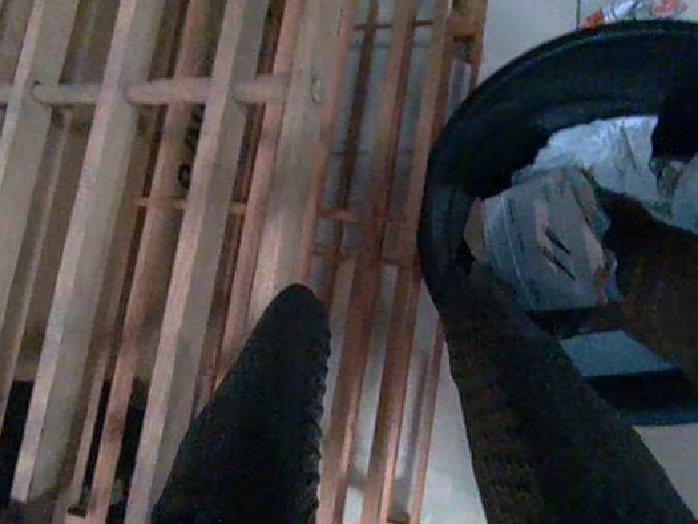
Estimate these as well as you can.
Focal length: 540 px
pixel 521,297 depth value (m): 0.49
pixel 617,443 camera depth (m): 0.06
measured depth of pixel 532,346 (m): 0.07
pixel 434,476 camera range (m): 0.63
